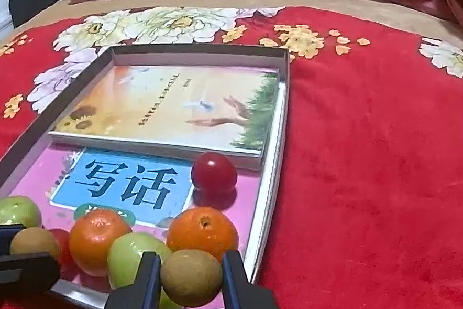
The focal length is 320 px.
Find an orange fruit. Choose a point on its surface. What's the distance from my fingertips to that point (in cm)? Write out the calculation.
Where the fingertips would meet: at (195, 267), depth ≈ 12.9 cm
Orange fruit: at (206, 229), depth ≈ 16.8 cm
Ahead = object depth − fingertip depth = 16.8 − 12.9 = 3.9 cm
Right of the fingertips ≈ 0.6 cm
Down from the fingertips ≈ -1.0 cm
Total distance = √(ahead² + right² + down²) = √(3.9² + 0.6² + (-1.0)²) = 4.1 cm
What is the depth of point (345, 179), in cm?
21.9
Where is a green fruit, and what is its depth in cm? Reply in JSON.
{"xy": [17, 208], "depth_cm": 20.0}
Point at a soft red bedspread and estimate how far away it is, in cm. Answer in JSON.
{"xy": [412, 229], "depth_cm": 18.2}
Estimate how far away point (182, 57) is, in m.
0.365
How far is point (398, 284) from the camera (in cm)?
16.0
